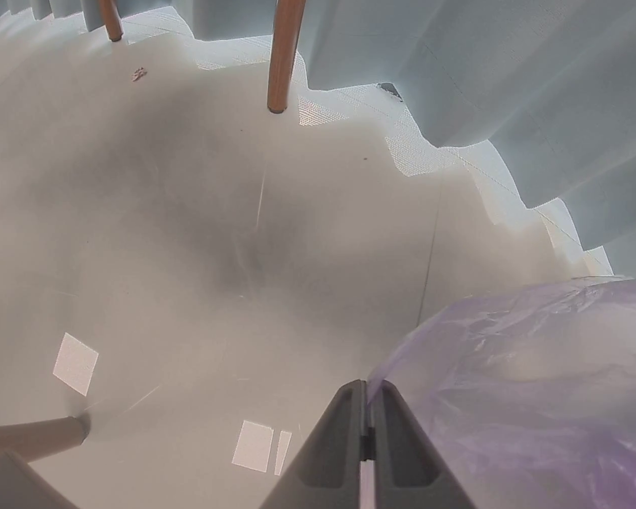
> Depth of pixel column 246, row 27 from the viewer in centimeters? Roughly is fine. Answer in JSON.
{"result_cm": 30}
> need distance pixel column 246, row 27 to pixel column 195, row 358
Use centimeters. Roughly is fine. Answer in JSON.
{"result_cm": 43}
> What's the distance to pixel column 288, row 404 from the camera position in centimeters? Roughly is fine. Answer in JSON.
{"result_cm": 23}
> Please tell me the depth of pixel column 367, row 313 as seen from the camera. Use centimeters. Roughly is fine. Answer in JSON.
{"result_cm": 27}
